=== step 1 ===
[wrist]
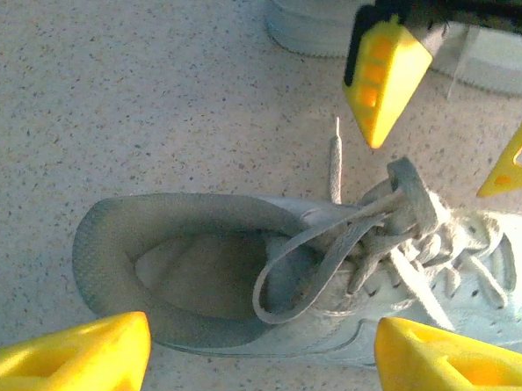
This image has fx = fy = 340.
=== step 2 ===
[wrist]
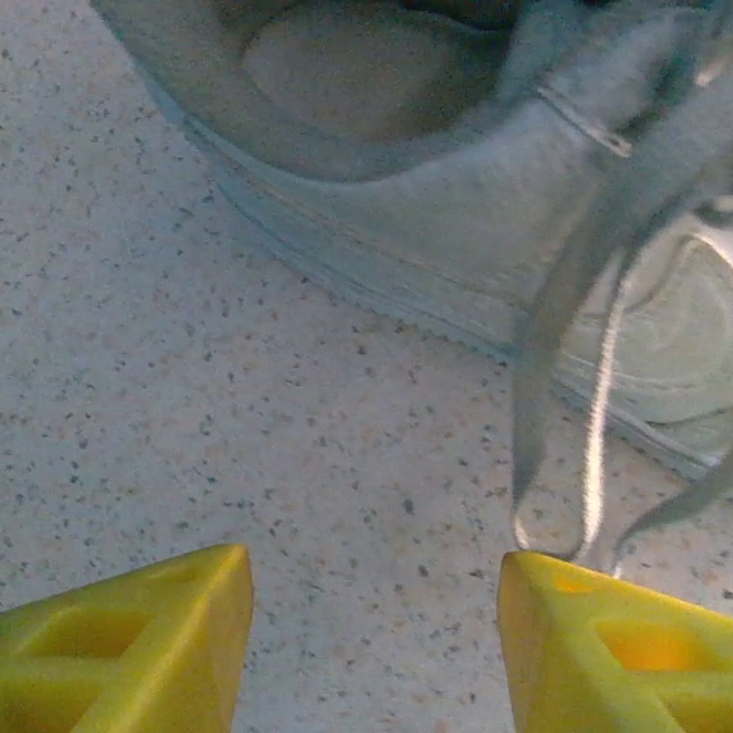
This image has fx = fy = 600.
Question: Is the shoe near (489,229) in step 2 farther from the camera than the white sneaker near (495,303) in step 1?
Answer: No

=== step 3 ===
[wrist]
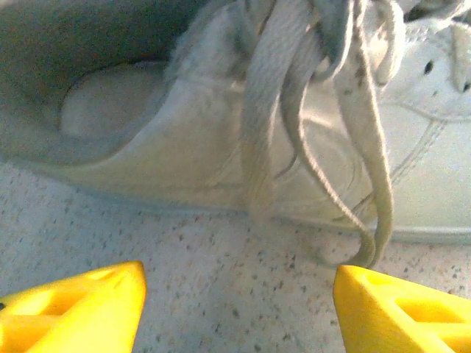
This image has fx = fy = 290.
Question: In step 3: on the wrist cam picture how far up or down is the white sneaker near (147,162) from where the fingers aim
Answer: Up: 3.9 centimetres

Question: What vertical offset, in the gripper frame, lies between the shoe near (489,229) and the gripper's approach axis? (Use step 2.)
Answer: Up: 4.8 centimetres

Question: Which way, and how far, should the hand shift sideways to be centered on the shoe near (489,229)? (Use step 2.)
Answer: Right: 1.8 centimetres

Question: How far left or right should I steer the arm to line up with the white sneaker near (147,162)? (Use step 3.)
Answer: Left: 2.6 centimetres

